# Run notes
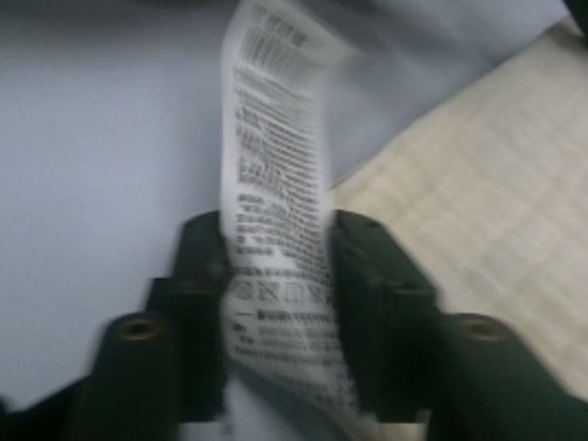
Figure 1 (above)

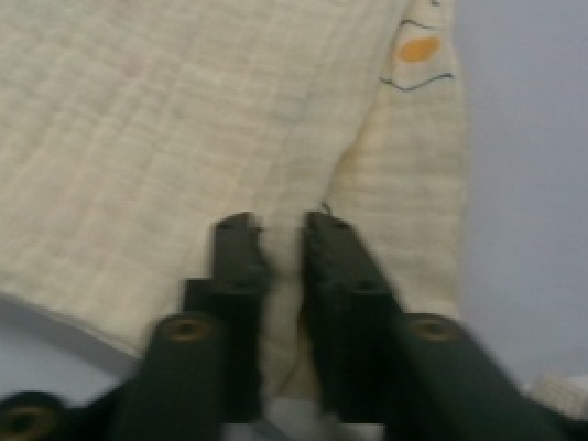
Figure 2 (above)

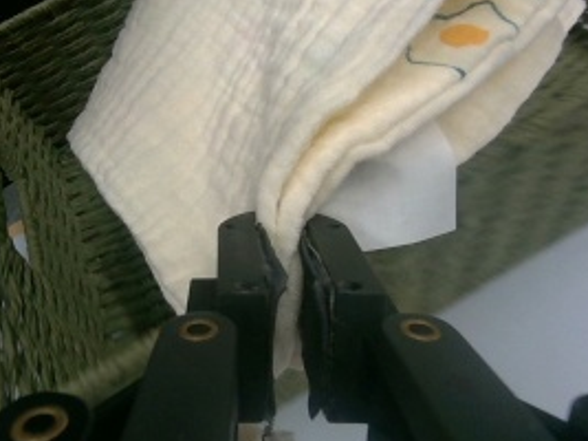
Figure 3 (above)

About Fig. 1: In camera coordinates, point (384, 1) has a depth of 0.182 m.
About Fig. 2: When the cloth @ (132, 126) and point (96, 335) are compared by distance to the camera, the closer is point (96, 335).
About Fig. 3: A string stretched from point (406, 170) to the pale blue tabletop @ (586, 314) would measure 0.173 m.
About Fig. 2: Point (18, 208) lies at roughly 0.124 m from the camera.
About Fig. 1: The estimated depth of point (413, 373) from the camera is 0.077 m.
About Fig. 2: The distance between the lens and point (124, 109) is 0.152 m.
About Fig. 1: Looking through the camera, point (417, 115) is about 0.162 m away.
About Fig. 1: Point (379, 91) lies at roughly 0.166 m from the camera.
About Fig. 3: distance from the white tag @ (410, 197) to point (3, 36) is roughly 0.285 m
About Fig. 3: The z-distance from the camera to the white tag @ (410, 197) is 0.130 m.
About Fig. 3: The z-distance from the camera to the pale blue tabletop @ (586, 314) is 0.246 m.
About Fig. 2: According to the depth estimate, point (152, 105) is 0.155 m from the camera.
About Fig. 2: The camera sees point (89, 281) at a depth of 0.110 m.
